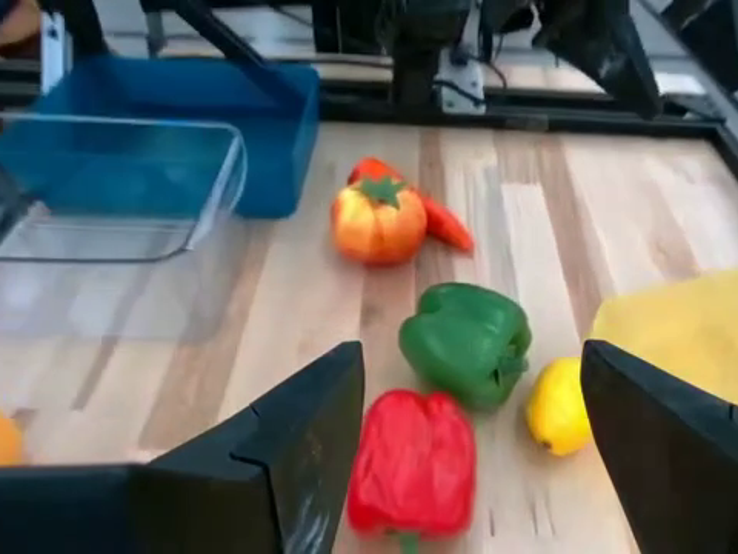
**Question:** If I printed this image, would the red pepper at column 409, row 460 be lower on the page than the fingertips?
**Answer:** yes

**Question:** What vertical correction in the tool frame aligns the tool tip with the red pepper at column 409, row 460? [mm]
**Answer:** down 119 mm

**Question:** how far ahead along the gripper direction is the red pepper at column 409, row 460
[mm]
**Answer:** 109 mm

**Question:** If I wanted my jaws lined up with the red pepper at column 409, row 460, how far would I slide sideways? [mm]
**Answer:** left 21 mm

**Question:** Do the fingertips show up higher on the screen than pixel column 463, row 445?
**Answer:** yes

